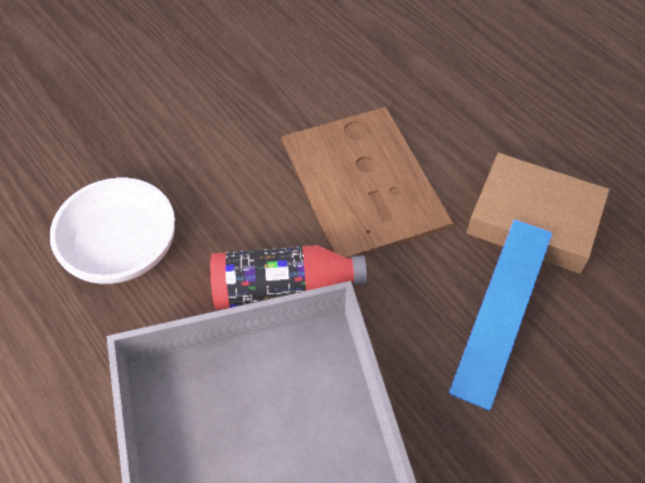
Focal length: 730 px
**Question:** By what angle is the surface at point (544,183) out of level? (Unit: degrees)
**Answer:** 0

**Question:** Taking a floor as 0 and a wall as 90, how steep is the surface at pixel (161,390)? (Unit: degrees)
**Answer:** 0

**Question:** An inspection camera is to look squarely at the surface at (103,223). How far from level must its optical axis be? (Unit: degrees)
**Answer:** 90

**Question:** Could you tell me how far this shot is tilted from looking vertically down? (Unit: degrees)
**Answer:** 33

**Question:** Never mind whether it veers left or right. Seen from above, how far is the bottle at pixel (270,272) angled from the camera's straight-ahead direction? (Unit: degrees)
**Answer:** 85

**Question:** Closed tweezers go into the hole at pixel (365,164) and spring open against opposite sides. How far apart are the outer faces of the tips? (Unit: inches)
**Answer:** 1

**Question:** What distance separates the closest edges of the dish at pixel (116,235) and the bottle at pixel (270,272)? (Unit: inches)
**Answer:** 2

